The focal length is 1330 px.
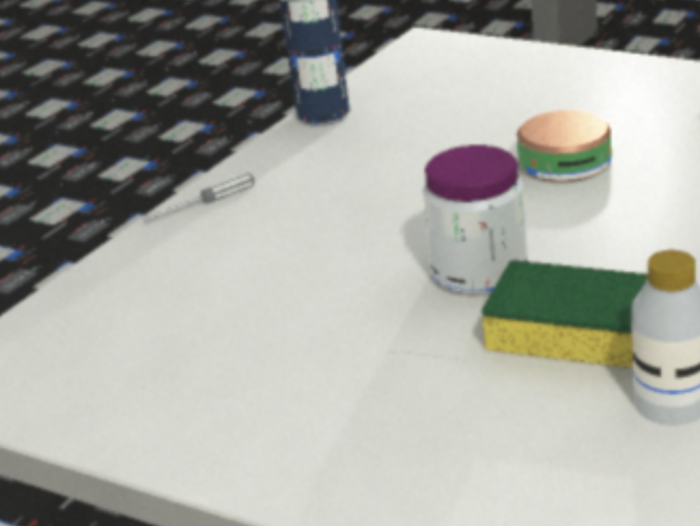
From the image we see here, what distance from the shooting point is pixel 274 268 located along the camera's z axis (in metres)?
1.08

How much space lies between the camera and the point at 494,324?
930 mm

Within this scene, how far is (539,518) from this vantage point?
2.589 feet

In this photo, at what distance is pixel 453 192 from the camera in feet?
3.18

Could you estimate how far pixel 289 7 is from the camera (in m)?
1.26

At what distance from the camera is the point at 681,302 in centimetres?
80.8

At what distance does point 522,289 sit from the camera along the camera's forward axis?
0.94 meters

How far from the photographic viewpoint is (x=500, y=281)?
0.96 m

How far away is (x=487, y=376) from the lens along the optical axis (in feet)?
3.02
